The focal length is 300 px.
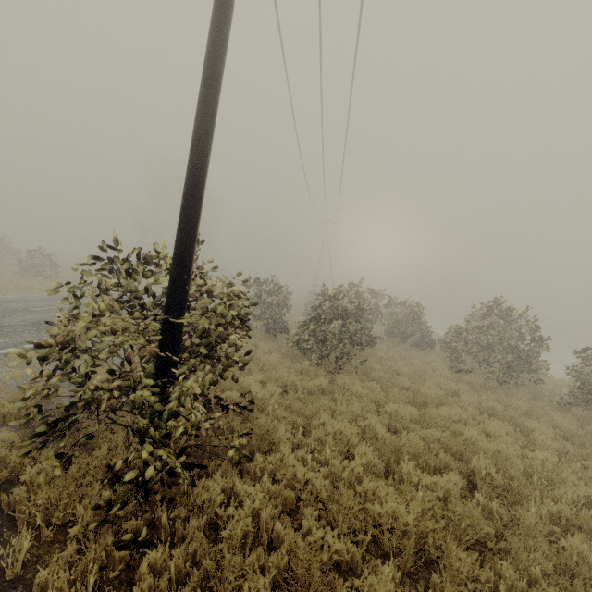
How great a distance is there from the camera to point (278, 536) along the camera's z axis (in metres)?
3.87

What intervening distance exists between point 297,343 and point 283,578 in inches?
346

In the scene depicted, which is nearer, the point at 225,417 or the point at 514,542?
the point at 514,542

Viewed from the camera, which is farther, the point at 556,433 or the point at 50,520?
the point at 556,433

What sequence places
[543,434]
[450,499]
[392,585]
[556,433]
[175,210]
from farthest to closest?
1. [175,210]
2. [556,433]
3. [543,434]
4. [450,499]
5. [392,585]

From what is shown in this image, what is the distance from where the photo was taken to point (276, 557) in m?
3.38

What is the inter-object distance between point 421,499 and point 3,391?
8320 mm

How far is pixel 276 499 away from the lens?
4.48m

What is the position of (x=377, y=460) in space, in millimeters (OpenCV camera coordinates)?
(1505, 3018, 5441)

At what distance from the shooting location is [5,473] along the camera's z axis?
393 cm

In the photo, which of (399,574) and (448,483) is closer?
(399,574)

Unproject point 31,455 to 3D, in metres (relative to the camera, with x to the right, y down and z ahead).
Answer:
(-3.80, 2.30, 4.26)

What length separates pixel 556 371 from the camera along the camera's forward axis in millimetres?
20594

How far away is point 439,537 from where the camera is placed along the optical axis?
3922 millimetres

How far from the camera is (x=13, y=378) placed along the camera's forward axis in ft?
22.3

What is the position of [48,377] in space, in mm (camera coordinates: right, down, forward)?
(-3260, 1079, 3900)

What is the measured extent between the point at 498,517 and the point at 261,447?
3.98 m

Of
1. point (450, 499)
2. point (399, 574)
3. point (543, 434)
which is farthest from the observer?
point (543, 434)

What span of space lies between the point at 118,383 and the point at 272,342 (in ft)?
32.3

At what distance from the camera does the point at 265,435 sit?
18.3 feet

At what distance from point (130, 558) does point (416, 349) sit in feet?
53.6

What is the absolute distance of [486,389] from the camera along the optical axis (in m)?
11.8
